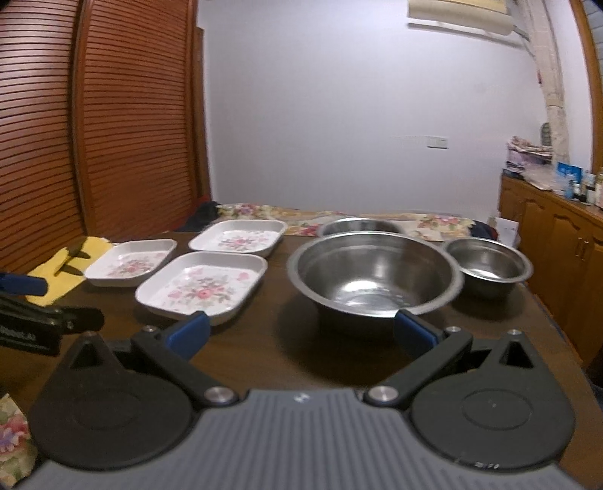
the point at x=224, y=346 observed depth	0.236m.
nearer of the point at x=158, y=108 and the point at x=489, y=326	The point at x=489, y=326.
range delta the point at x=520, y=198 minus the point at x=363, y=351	1.312m.
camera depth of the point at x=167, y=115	1.094m.
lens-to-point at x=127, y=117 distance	0.856m.
